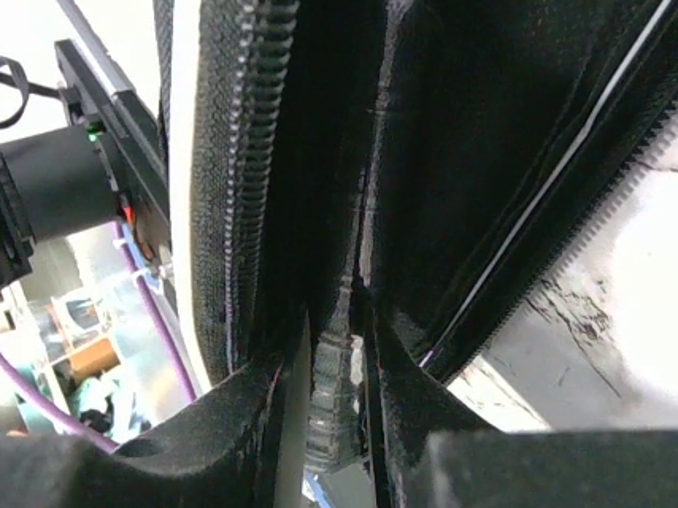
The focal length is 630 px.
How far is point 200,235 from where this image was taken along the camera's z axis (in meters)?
0.122

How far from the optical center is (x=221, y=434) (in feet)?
0.259

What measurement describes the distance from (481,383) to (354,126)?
68 mm

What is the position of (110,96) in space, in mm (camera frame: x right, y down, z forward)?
(-135, -93, 370)

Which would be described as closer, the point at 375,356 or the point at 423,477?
the point at 423,477

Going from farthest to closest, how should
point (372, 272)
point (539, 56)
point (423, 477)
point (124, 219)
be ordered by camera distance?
point (124, 219) → point (372, 272) → point (539, 56) → point (423, 477)

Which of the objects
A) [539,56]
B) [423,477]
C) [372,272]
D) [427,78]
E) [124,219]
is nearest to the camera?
[423,477]

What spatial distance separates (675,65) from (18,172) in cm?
34.8

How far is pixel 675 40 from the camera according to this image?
3.13 inches

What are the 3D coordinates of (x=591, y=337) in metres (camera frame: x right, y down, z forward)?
(0.047, 0.015, 0.114)

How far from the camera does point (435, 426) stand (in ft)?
0.264

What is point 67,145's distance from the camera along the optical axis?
365 millimetres

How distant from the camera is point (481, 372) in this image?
147 mm

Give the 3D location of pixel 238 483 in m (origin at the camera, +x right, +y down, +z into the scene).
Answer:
(-0.010, 0.022, 0.061)

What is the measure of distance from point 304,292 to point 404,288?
0.083 feet

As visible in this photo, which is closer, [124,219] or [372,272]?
[372,272]

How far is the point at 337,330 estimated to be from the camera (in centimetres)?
15.5

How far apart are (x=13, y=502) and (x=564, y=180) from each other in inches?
3.63

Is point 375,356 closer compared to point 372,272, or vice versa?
point 375,356

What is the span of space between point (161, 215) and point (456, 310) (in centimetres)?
23.4

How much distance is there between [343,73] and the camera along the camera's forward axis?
12.3 centimetres

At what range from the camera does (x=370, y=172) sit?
0.449ft

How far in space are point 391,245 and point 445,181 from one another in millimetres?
28
